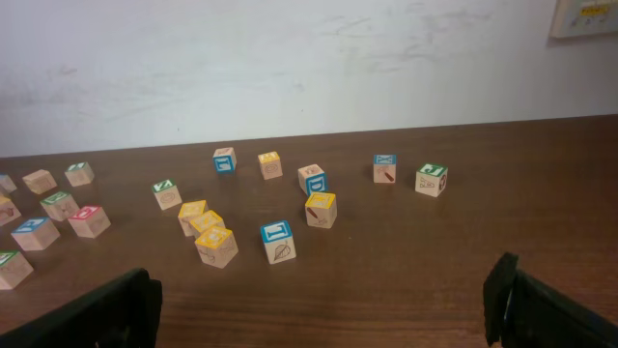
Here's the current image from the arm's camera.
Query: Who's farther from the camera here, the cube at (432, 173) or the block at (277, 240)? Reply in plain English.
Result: Out of the cube at (432, 173) and the block at (277, 240), the one further from the camera is the cube.
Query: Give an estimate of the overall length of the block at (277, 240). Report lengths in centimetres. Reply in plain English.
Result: Measured end to end, the block at (277, 240) is approximately 4.1 cm.
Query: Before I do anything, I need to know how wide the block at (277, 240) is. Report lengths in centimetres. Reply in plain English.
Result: The width across the block at (277, 240) works out to 2.9 cm.
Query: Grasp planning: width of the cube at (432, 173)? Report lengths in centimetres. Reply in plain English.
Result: To fit around the cube at (432, 173), the fingers should spread 3.6 cm.
